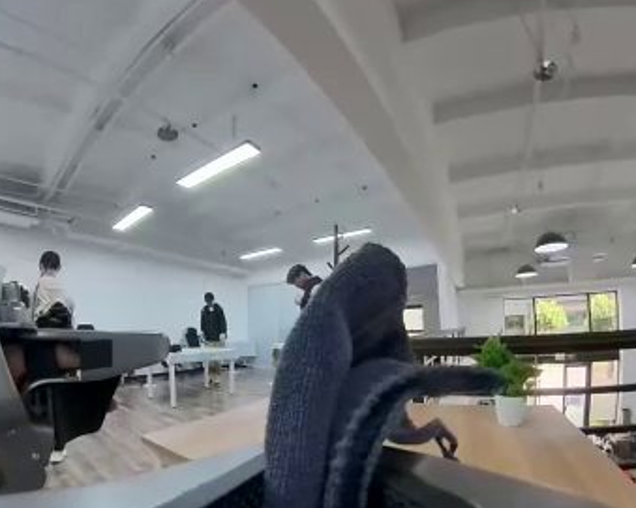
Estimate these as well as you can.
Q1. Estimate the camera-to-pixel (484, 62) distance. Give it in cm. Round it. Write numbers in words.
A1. Two hundred fifty-seven centimetres.

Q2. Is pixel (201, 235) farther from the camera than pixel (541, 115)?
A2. Yes.

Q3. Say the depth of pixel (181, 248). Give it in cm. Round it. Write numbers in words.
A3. Five hundred eighty-one centimetres.

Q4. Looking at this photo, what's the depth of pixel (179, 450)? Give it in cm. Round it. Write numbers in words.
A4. Fifty-seven centimetres.

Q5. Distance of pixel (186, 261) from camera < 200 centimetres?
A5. No.

